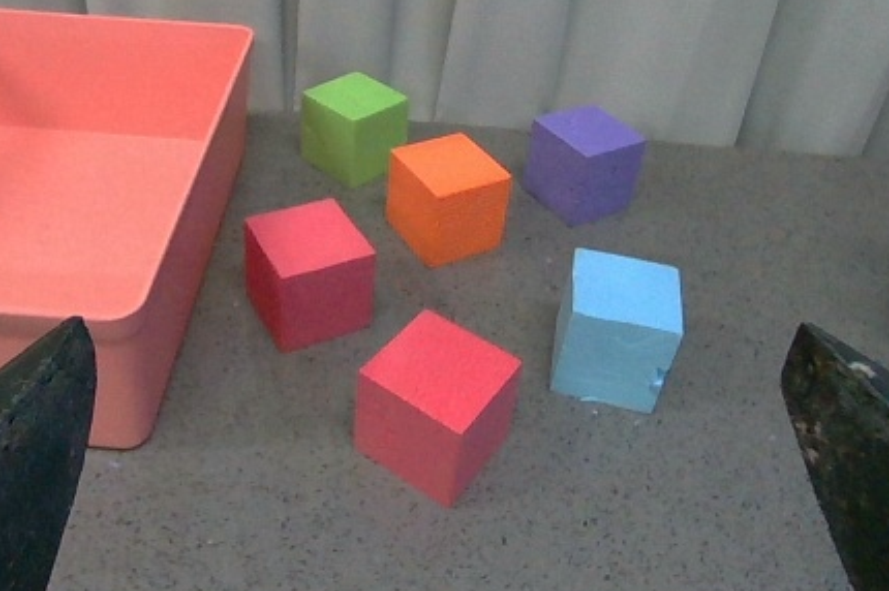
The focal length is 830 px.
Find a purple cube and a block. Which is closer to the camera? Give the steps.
Purple cube: at (586, 158), depth ≈ 58.1 cm
Block: at (437, 393), depth ≈ 39.3 cm
Compare the depths: 39.3 < 58.1
Closer to the camera: block
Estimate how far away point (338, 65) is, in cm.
70.2
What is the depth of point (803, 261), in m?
0.59
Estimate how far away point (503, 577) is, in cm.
37.5
